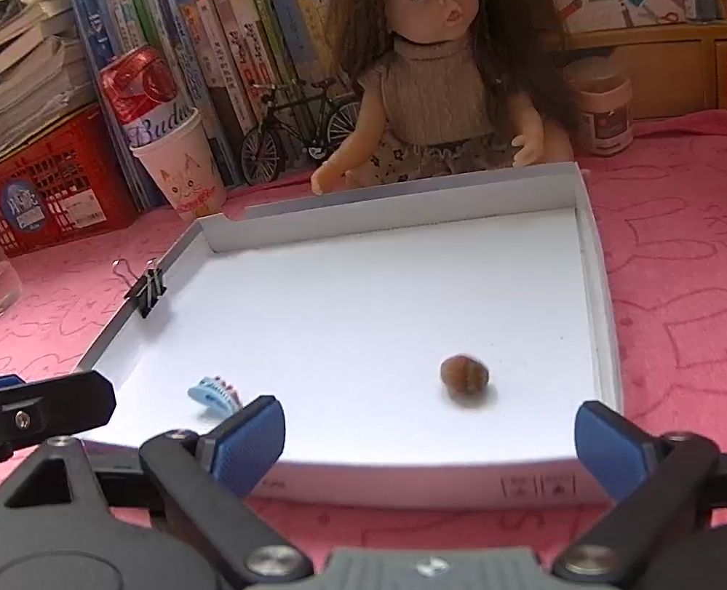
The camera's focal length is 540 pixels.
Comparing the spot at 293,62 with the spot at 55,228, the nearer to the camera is the spot at 293,62.
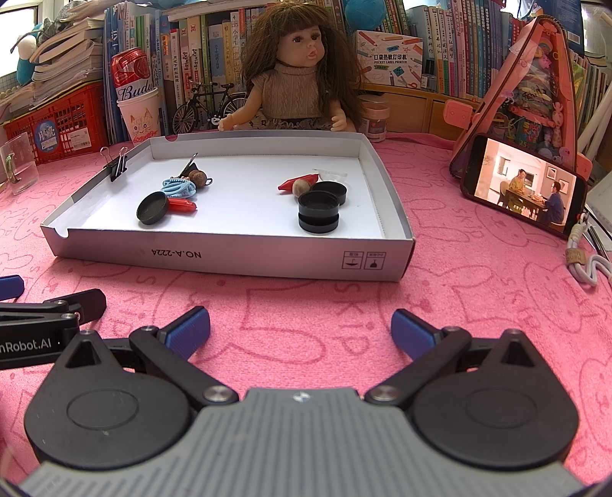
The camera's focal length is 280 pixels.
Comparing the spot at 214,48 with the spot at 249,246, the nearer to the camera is the spot at 249,246.
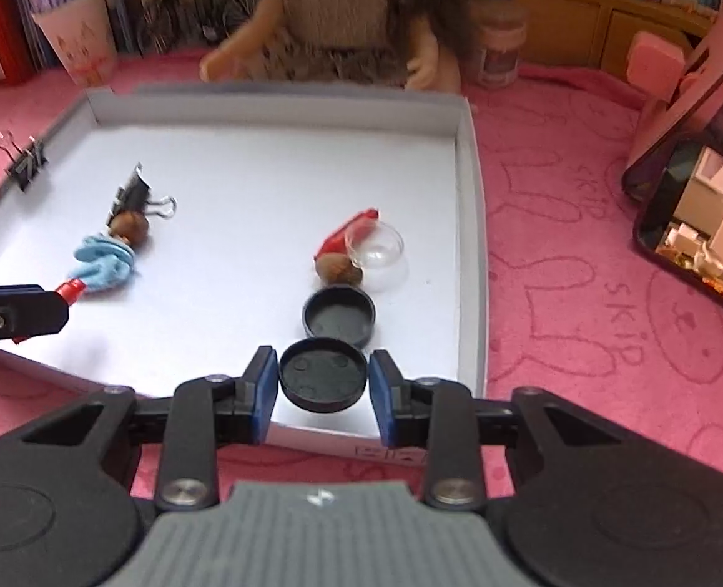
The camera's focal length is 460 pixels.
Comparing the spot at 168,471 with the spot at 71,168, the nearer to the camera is the spot at 168,471.
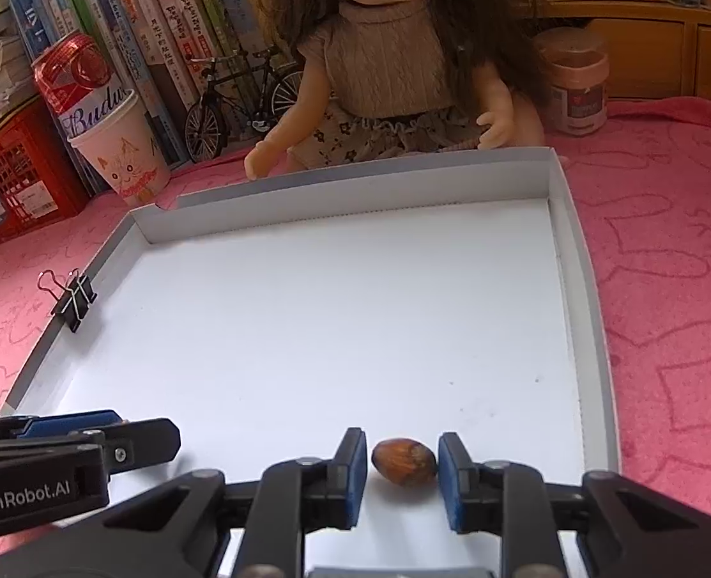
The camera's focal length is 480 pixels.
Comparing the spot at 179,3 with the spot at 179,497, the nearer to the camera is the spot at 179,497.
